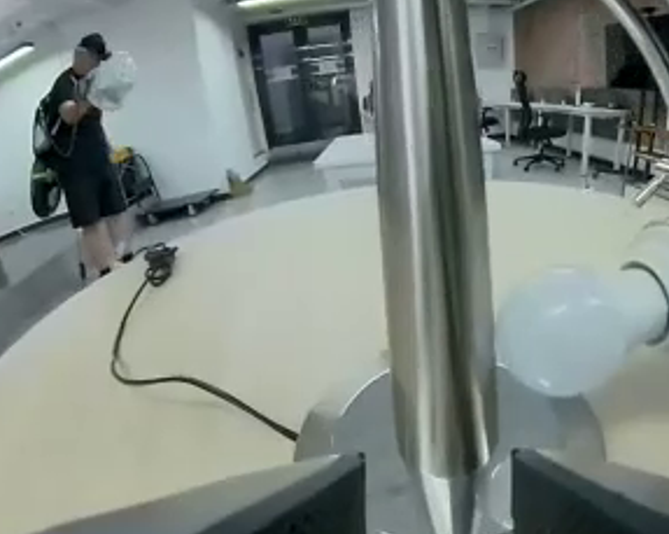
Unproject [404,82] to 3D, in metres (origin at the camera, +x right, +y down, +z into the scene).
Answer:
(0.016, -0.049, 0.087)

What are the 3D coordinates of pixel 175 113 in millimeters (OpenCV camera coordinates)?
(-1997, -1847, 4224)

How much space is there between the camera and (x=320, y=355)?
0.289m

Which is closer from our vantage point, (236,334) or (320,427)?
(320,427)

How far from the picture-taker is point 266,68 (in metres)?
5.810

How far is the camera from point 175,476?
0.202 metres

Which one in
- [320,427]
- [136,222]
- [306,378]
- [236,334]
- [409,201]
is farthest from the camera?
[136,222]

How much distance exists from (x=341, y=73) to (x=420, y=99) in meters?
6.625

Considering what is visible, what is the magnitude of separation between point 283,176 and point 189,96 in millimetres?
1713

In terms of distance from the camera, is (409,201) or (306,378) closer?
(409,201)

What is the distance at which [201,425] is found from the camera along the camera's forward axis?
9.48 inches

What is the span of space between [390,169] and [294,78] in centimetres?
663.7

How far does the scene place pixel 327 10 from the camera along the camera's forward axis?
5.393m

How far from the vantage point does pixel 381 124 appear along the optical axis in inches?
3.83

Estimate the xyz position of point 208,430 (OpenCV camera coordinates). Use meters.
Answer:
(-0.091, 0.109, 0.235)

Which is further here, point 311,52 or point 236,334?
point 311,52

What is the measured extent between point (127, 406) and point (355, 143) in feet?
4.421

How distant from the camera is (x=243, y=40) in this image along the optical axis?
5.592 meters

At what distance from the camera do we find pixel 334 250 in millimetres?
485

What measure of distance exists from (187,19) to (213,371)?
4.905m

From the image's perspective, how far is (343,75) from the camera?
5851mm

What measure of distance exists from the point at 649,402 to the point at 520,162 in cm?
478.4

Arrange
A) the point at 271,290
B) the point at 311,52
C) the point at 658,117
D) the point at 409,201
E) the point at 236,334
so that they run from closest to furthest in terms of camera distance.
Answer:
1. the point at 409,201
2. the point at 236,334
3. the point at 271,290
4. the point at 658,117
5. the point at 311,52
